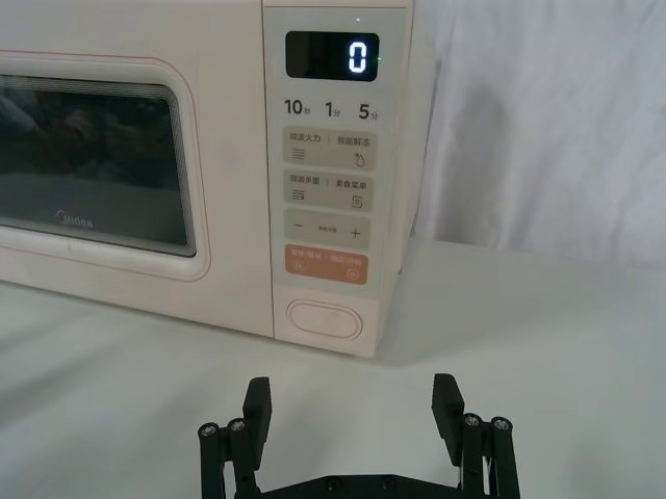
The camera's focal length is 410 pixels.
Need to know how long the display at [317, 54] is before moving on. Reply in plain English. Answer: The maximum extent of the display at [317, 54] is roughly 2.0in.
